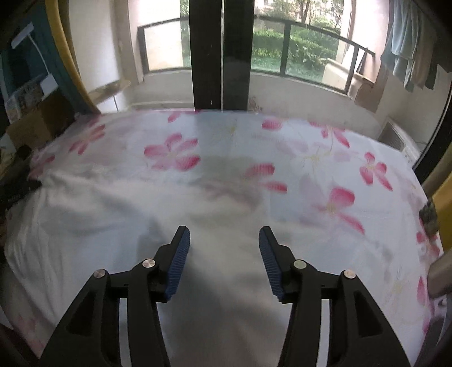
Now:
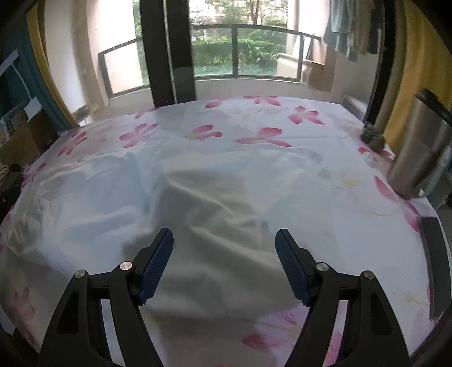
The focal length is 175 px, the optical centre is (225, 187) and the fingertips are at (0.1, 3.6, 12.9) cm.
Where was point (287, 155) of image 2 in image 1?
[361, 247]
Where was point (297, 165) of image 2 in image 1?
[365, 263]
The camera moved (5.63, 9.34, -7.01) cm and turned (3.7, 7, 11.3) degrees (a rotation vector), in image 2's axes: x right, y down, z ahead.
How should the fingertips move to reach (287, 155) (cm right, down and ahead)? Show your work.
Same point in image 1: (361, 247)
Lens distortion: too large to triangulate
Estimated depth ≈ 23.2 cm
Right of the camera ≈ 8.7 cm
Down from the camera ≈ -4.5 cm
From the fingertips = (right, down, depth) - fingertips = (8.7, -4.5, 23.2) - (0.1, 3.6, 12.9) = (8.6, -8.1, 10.3) cm
If I closed now, would that point be between the fingertips? no
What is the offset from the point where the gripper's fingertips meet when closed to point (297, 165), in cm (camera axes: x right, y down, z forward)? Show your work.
Same point in image 1: (365, 263)
Lens distortion: too large to triangulate
Estimated depth ≈ 21.8 cm
Right of the camera ≈ 9.6 cm
Down from the camera ≈ -3.0 cm
From the fingertips = (right, down, depth) - fingertips = (9.6, -3.0, 21.8) - (0.1, 3.6, 12.9) = (9.5, -6.6, 8.9) cm
If I closed now, would that point be between the fingertips? no
